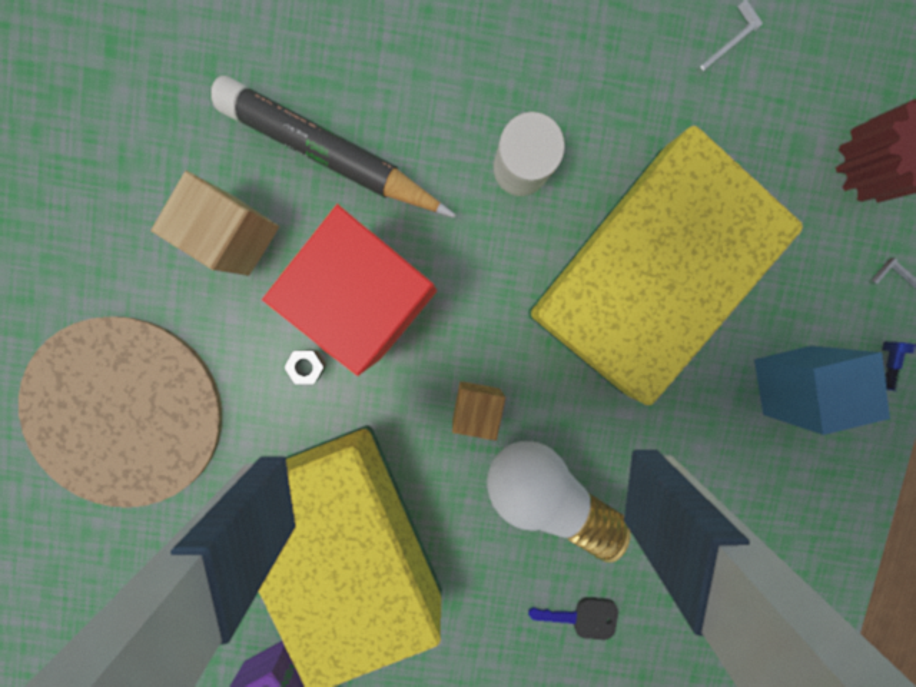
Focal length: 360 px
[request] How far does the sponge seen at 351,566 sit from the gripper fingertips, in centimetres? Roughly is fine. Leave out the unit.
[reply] 9
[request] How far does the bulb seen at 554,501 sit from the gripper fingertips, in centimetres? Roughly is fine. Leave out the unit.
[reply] 7
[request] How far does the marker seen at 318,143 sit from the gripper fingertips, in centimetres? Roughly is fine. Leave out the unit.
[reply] 16
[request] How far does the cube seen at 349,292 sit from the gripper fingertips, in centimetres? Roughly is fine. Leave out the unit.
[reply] 8
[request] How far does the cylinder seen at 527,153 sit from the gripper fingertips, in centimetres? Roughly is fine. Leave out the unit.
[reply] 14
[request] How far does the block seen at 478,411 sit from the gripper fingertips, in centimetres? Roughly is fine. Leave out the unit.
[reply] 6
